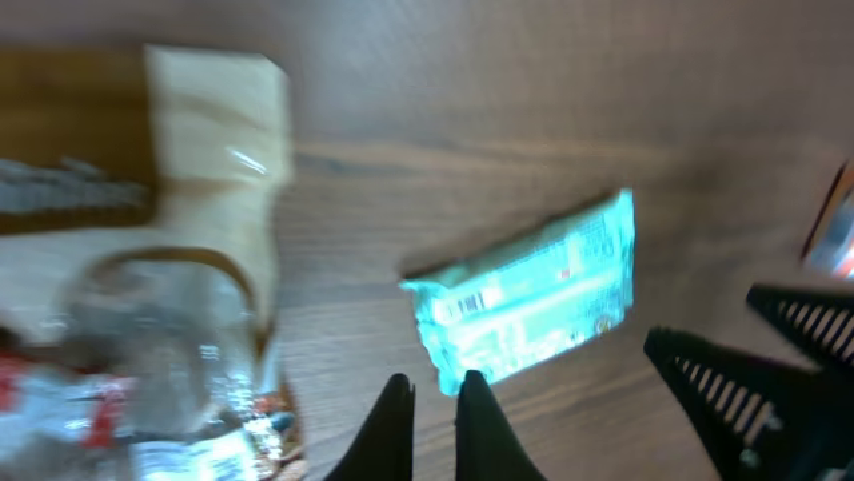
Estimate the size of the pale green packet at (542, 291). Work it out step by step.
Actual span ≈ 12.6 cm
Edge pixels: (424, 341), (632, 255)
Span in pixels = √((632 − 424)² + (341 − 255)²) = 225 px
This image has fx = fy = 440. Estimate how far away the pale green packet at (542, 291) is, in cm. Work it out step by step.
Depth = focal length × actual span ÷ span in pixels = 440 × 12.6 ÷ 225 = 24.6 cm
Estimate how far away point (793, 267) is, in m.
0.327
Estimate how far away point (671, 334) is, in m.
0.208
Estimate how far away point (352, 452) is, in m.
0.064
